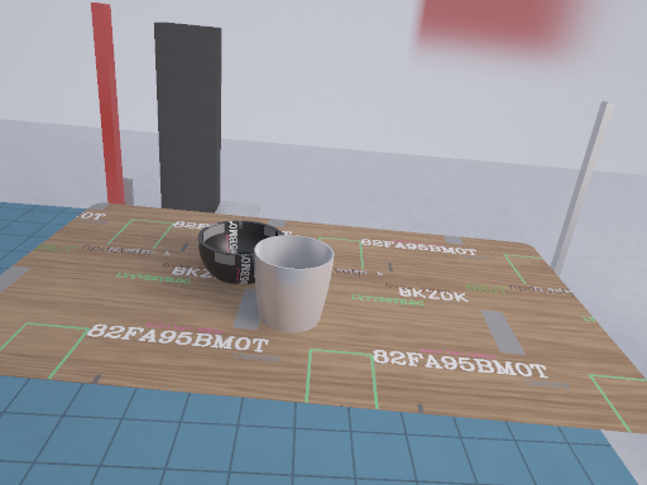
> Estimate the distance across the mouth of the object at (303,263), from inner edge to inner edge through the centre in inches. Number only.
3.0
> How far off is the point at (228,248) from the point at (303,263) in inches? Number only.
5.5
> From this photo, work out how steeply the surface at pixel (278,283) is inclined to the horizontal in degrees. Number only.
87
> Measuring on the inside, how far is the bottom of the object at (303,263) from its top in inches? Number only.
2.8
